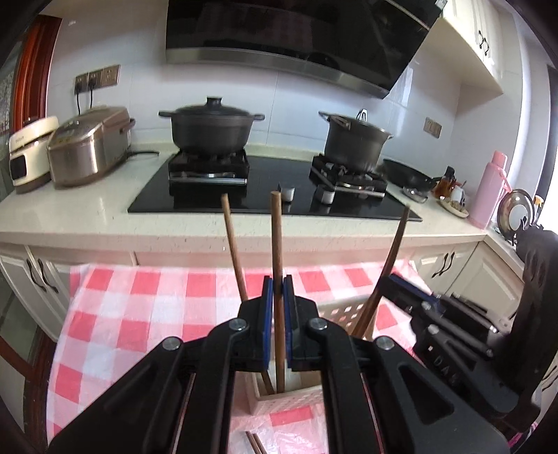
Query: Does the tilted stick seen at (392, 258) lie farther from the camera than the surface at (195, 280)?
Result: No
Query: From the red-and-white checked cloth seen at (139, 314), how far is the wooden chopstick seen at (277, 251)? Use mm. Just the number.
Result: 312
Query: How much distance lies between the surface at (416, 249) and the tilted stick seen at (392, 258), point to point? Use mm. Just the number.
Result: 462
Query: Need the farther of the wooden chopstick seen at (277, 251) and the red-and-white checked cloth seen at (139, 314) from the camera.
Result: red-and-white checked cloth
Query: I need to know: is the surface at (312, 210) over 1000 mm from the camera?
Result: No
Query: How far is the surface at (416, 249) from me, looking through this camera? Use mm. Just the number.
Result: 560
Query: How much further from the lens than the surface at (123, 222) is the surface at (302, 193)? Use mm. Just the number.
Result: 223
Query: Is the surface at (145, 221) nearer to the camera than the surface at (200, 107), or the other way round?
Result: surface at (145, 221)
